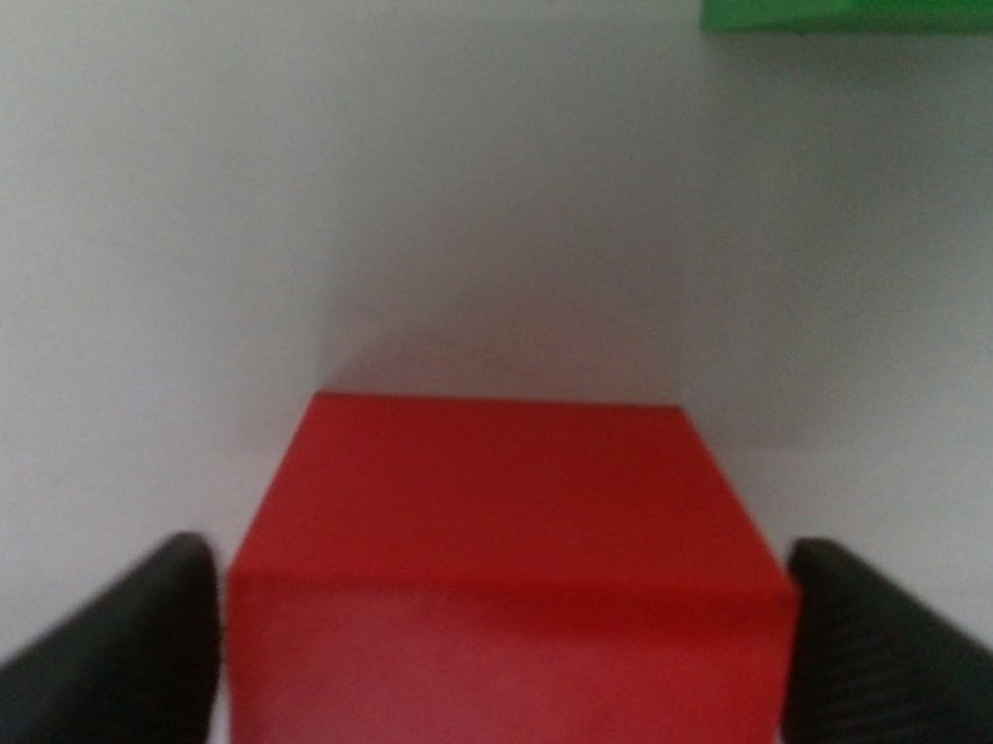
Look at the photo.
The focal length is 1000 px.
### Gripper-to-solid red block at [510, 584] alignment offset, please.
The lateral and vertical move bringing the gripper in line with the solid red block at [510, 584] is 0 mm to the right and 21 mm up.

